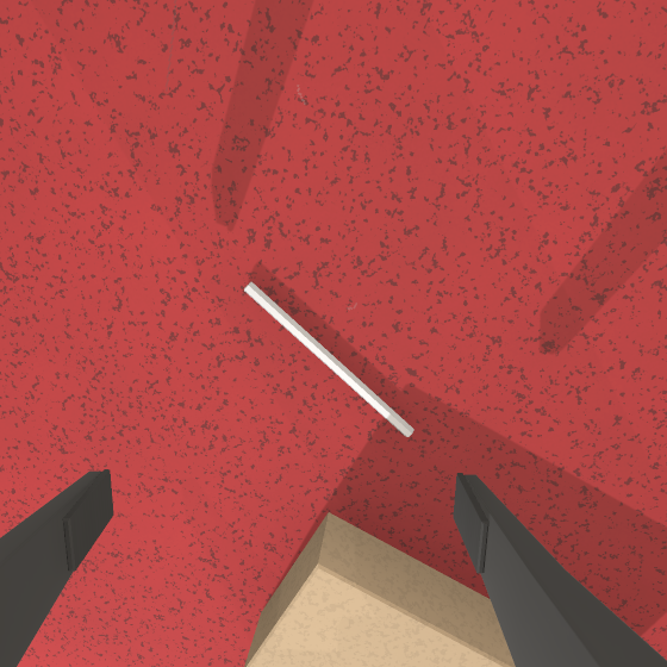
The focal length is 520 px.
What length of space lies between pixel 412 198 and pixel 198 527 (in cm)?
13.8

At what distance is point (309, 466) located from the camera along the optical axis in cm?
17.8

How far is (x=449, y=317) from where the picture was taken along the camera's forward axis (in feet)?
0.510

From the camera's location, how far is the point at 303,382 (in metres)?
0.168

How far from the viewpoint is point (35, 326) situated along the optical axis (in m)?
0.174

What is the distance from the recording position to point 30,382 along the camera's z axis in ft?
0.593

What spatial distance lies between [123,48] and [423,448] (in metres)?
0.147

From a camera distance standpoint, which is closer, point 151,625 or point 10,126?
point 10,126

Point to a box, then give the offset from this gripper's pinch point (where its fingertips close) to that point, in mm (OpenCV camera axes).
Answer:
[373,610], offset (26, 40, 12)

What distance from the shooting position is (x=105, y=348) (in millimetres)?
173

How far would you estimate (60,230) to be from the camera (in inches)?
6.37

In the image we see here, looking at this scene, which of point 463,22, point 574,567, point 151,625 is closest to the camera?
point 463,22

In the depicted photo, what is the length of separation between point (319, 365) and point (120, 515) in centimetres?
9.8

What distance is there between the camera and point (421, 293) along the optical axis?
0.154 m

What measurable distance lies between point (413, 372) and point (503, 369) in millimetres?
27

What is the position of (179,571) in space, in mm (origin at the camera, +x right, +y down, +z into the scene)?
(-59, 90, 199)

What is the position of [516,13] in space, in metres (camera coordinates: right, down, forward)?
(0.045, -0.079, 0.129)

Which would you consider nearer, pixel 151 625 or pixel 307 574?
pixel 307 574
